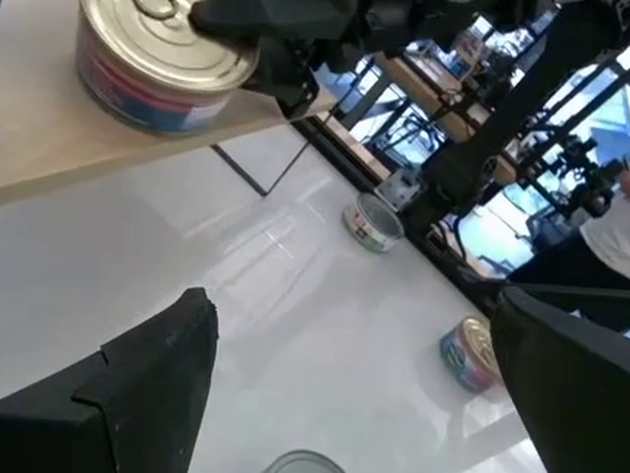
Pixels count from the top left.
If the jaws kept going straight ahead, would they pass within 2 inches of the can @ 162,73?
No

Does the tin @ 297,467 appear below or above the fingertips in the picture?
Below

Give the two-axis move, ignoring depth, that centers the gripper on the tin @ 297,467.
Left: 1 inch / down: 8 inches

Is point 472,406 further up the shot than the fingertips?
No

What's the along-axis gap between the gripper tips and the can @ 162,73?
5 inches

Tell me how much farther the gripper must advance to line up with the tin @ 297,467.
6 inches

